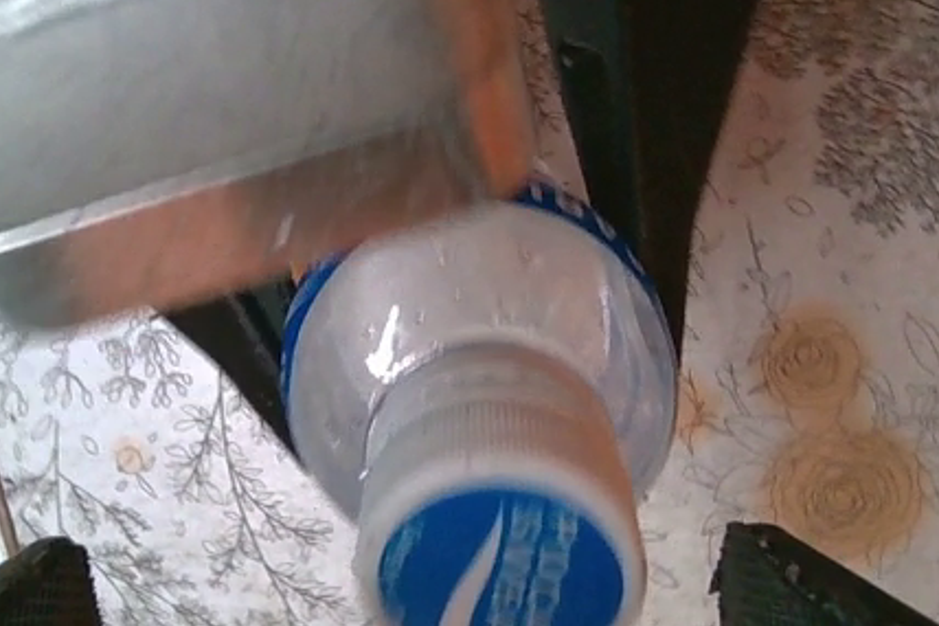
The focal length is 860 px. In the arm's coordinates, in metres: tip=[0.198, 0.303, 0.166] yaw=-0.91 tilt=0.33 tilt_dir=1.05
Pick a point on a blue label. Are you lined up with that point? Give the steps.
Blue label: pixel (501, 580)
Where the gripper would land: (407, 573)
Offset right in the image ≈ 0.010 m
Offset up in the image ≈ 0.005 m
Image right, in the arm's axes = (cos(yaw), sin(yaw)) = (cos(-0.91), sin(-0.91)) = (0.614, -0.790)
Image up, in the arm's axes = (-sin(yaw), cos(yaw)) = (0.790, 0.614)
Move = offset right · image right + offset up · image up = 0.010 · (0.614, -0.790) + 0.005 · (0.790, 0.614) = (0.010, -0.005) m
Target = tip + move = (0.198, 0.303) + (0.010, -0.005) = (0.208, 0.298) m
Distance to move = √(0.010² + (-0.005)²) = 0.011 m
Lined up (within 0.02 m)? 0.011 < 0.02, so yes
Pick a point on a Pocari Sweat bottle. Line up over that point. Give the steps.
Pocari Sweat bottle: pixel (481, 383)
Where the gripper would land: (407, 573)
Offset right in the image ≈ 0.008 m
Offset up in the image ≈ 0.020 m
Image right, in the arm's axes = (cos(yaw), sin(yaw)) = (cos(-0.91), sin(-0.91)) = (0.614, -0.790)
Image up, in the arm's axes = (-sin(yaw), cos(yaw)) = (0.790, 0.614)
Move = offset right · image right + offset up · image up = 0.008 · (0.614, -0.790) + 0.020 · (0.790, 0.614) = (0.021, 0.006) m
Target = tip + move = (0.198, 0.303) + (0.021, 0.006) = (0.219, 0.309) m
Distance to move = √(0.021² + 0.006²) = 0.022 m
Already lined up (within 0.02 m)? 0.022 ≥ 0.02, so no
